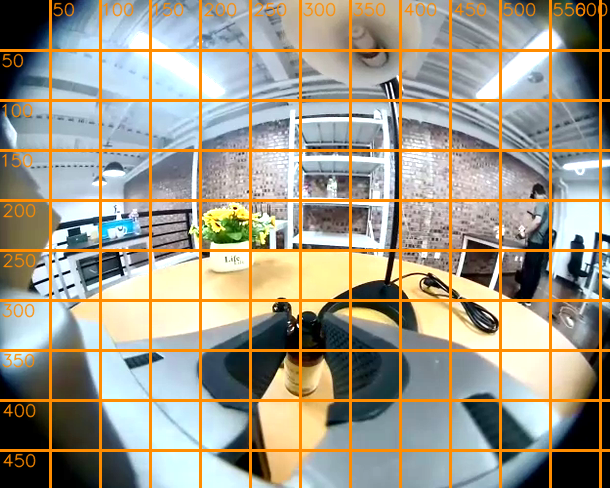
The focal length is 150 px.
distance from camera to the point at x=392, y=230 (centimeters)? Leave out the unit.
25
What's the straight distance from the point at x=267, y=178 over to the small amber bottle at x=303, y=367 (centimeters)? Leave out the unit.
244
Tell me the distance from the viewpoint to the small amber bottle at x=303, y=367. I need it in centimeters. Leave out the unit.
10
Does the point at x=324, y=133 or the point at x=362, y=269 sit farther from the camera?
point at x=324, y=133
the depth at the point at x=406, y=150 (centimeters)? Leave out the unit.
164
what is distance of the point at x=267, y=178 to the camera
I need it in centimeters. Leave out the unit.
217
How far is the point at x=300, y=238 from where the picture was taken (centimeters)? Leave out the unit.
161
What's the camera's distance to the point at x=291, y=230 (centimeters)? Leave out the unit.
154
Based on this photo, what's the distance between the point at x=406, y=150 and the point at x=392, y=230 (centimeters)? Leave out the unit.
230
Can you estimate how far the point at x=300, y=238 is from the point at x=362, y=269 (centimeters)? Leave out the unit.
122
